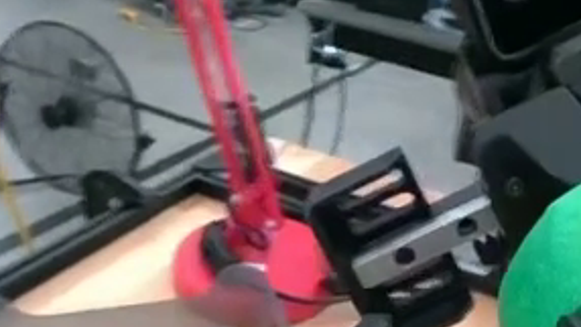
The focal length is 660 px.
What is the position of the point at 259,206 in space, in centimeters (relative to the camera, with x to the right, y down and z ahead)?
(-2.5, 3.7, 57.9)

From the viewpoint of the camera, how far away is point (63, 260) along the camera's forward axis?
23.80 inches

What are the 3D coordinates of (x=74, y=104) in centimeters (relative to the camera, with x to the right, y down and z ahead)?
(-66.5, -17.8, 226.0)

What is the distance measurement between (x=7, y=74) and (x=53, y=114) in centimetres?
19.1

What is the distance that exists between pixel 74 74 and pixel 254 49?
2.076 metres

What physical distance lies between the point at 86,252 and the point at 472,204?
50.2cm

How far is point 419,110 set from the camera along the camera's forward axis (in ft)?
10.655

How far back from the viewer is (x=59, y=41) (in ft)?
7.204

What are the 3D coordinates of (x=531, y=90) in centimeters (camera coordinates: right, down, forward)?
(7.1, -2.2, 18.8)

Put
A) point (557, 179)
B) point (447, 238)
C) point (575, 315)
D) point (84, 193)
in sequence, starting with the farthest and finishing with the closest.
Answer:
point (84, 193) → point (447, 238) → point (557, 179) → point (575, 315)

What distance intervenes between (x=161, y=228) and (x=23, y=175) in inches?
80.36

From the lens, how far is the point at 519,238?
16.0 cm

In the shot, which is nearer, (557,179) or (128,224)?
(557,179)

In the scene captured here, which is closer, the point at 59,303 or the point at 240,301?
the point at 240,301

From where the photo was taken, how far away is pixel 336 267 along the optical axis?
0.190 meters

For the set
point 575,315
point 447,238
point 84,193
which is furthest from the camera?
point 84,193

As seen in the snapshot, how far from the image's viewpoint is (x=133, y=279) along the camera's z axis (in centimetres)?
59.8

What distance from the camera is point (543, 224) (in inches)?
4.39

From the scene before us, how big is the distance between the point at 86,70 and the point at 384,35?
145.5cm

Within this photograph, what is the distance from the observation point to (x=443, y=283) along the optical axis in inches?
7.80

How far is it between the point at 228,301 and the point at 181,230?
19.3 cm

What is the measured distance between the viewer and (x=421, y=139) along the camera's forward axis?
2929 mm

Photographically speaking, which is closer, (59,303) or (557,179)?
(557,179)
